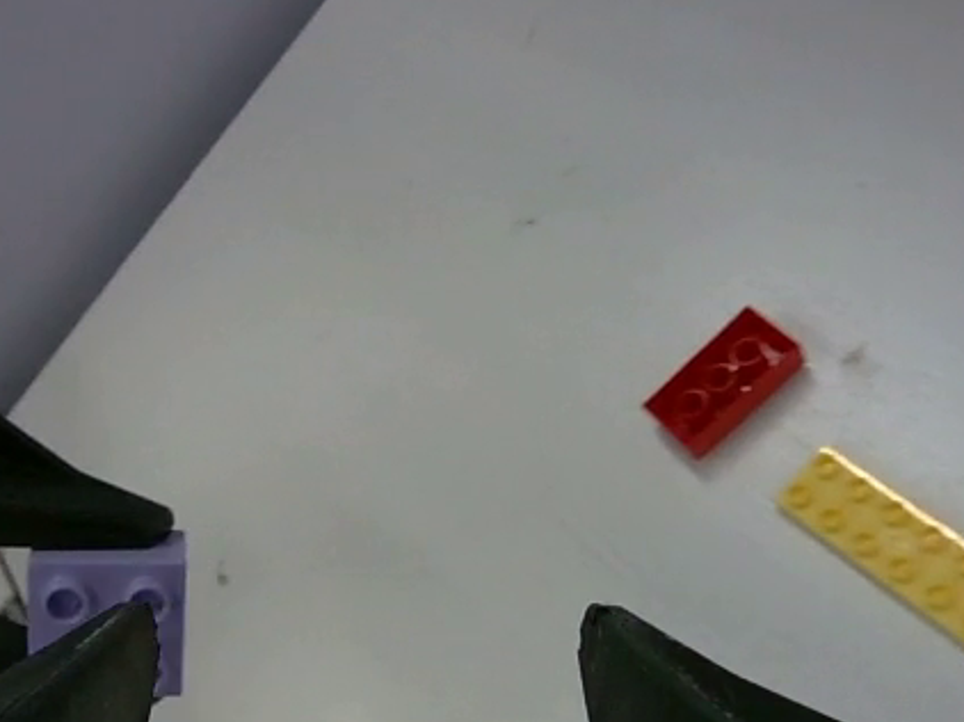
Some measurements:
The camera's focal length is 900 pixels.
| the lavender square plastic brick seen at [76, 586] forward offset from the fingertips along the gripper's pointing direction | 2 centimetres. |
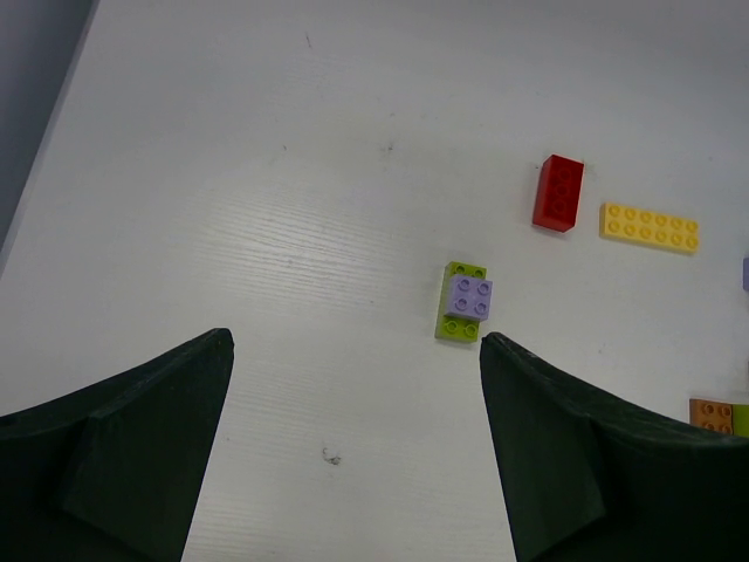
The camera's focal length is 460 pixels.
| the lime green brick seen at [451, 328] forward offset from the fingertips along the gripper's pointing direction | 13 centimetres. |
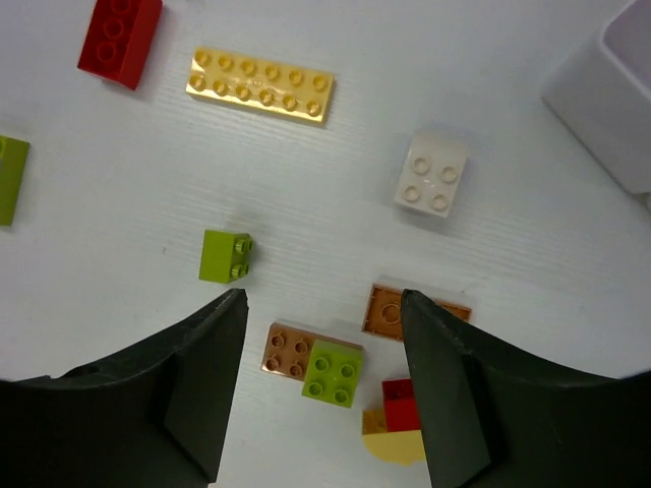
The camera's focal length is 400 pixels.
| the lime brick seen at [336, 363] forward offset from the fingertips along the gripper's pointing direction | 2 centimetres. |
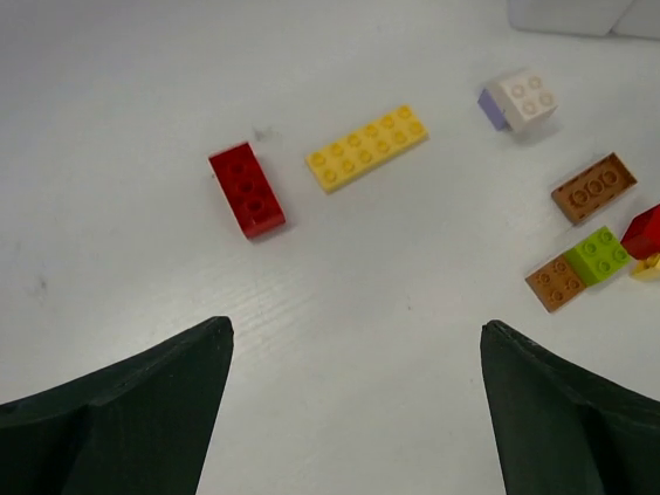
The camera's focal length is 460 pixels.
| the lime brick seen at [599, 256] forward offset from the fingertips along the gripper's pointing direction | 14 centimetres. |
